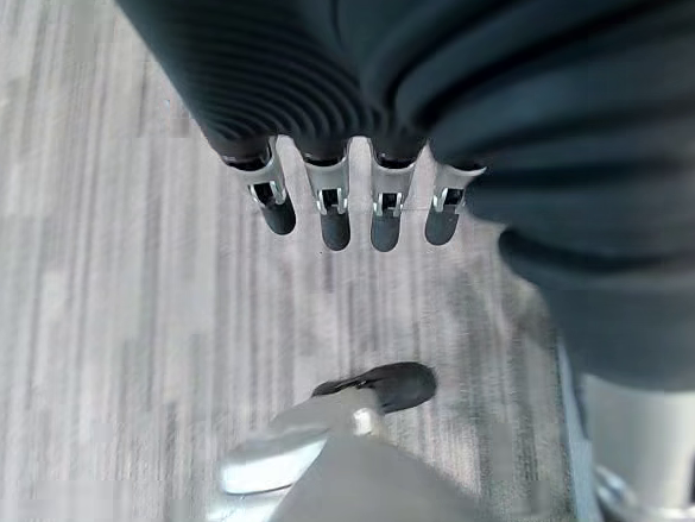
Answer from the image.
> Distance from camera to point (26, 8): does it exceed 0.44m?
yes
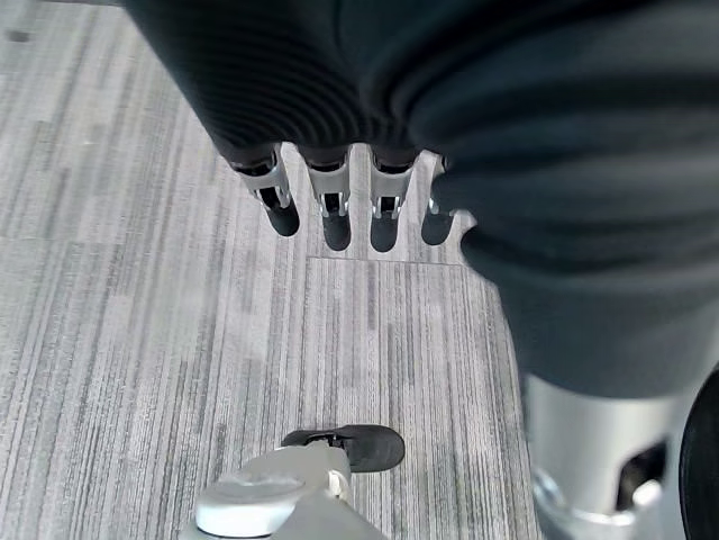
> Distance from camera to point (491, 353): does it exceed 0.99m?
no
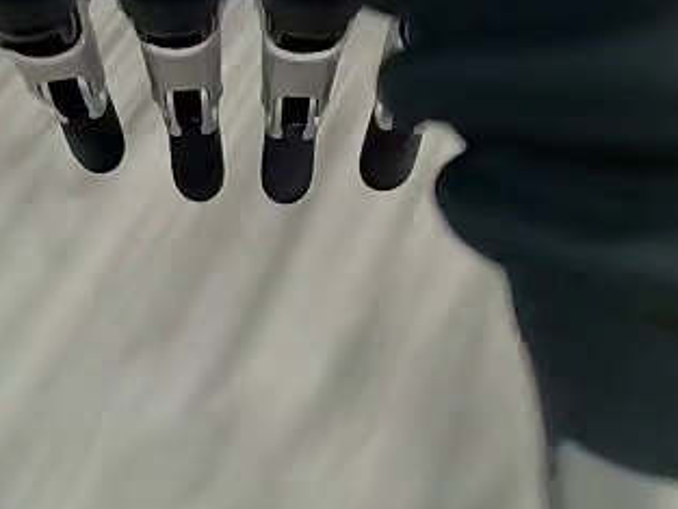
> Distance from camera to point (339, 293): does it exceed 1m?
no
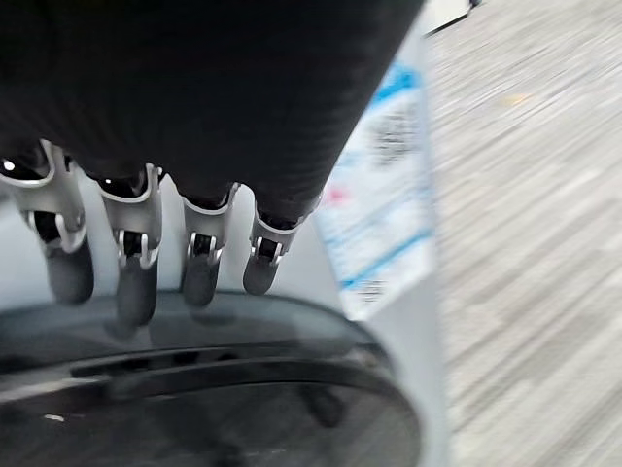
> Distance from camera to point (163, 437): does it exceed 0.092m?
yes
